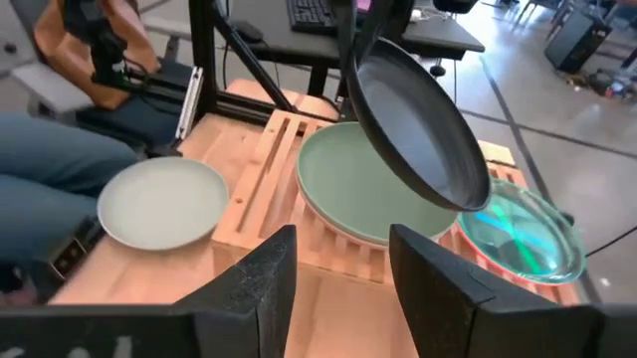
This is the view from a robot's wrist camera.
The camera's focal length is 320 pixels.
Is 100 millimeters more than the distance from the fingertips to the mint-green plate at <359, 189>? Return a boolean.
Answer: false
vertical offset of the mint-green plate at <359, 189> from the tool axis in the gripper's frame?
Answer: 86 millimeters down
